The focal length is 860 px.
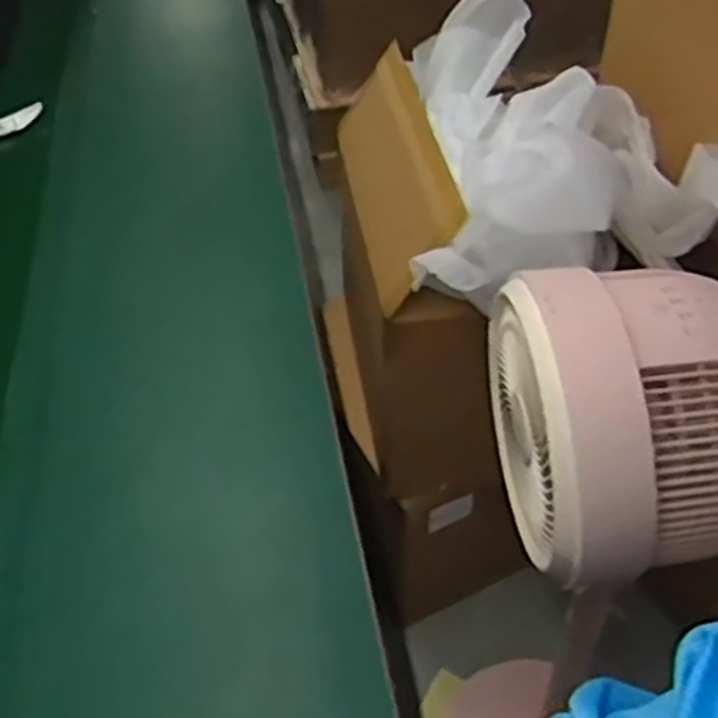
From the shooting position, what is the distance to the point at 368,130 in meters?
1.306

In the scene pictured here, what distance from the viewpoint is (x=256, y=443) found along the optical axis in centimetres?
106.2

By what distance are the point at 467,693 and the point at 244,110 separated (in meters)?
1.097

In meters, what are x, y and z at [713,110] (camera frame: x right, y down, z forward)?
(0.571, -0.402, 1.388)

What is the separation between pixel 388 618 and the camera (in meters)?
1.684

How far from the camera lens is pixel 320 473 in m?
0.988

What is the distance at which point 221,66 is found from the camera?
1.627 metres

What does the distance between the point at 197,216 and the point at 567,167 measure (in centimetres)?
64.9

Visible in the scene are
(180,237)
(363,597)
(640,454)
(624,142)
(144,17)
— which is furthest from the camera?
(144,17)

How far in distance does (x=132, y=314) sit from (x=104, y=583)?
0.502 meters

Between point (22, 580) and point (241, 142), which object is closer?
point (22, 580)

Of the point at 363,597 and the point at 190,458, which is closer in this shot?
the point at 363,597

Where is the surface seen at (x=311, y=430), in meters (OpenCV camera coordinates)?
(-0.057, 0.085, 1.051)

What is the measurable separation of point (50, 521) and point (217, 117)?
0.855 metres

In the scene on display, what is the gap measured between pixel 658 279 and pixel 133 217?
2.952 feet

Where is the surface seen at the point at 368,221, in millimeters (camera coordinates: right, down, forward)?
(14, -196, 1219)

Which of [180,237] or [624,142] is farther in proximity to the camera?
[180,237]

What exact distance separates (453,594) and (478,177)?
88.2 cm

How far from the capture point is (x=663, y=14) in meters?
1.281

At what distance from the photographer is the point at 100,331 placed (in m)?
1.256

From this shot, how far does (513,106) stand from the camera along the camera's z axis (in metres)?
1.122

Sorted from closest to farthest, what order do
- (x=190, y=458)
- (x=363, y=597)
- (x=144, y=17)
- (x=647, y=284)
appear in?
(x=647, y=284), (x=363, y=597), (x=190, y=458), (x=144, y=17)

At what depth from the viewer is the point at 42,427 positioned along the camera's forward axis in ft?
3.632
